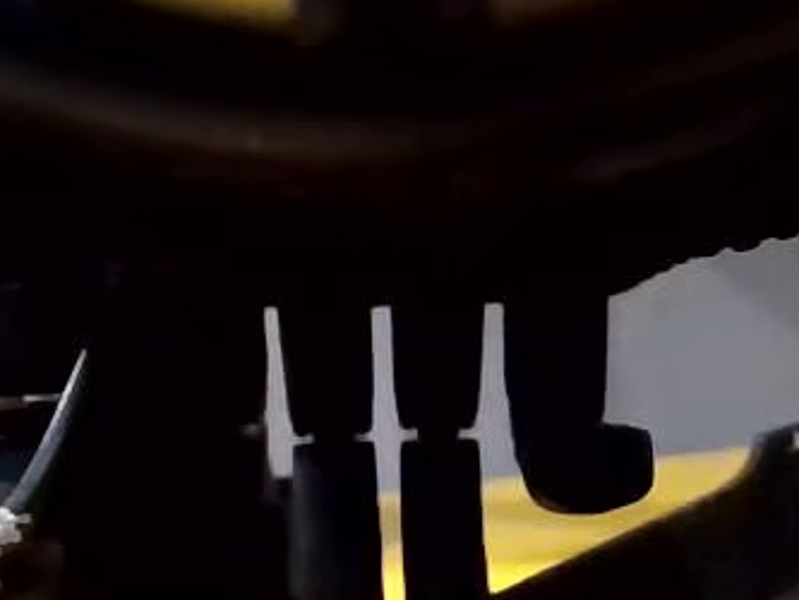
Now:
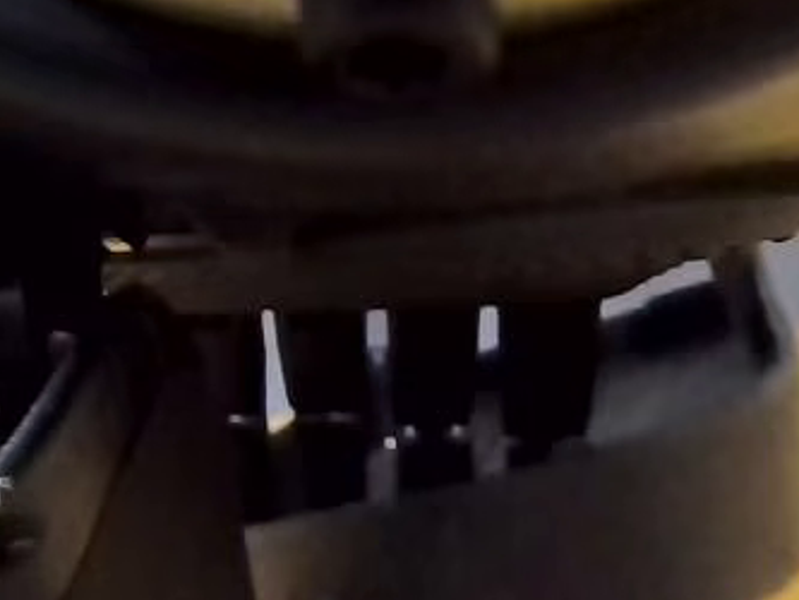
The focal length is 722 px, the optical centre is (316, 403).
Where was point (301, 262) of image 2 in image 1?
on the gripper
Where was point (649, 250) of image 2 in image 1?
on the gripper
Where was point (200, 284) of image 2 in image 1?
on the gripper
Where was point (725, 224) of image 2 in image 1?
on the gripper
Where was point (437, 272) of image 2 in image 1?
on the gripper
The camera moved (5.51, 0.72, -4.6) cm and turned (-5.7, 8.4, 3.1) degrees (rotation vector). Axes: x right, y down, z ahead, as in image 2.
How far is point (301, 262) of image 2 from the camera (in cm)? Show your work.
Match in image 1: it moves with the camera, so can't triangulate
Estimated depth ≈ 6.9 cm
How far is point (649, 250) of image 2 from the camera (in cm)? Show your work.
Match in image 1: it moves with the camera, so can't triangulate
Estimated depth ≈ 6.9 cm
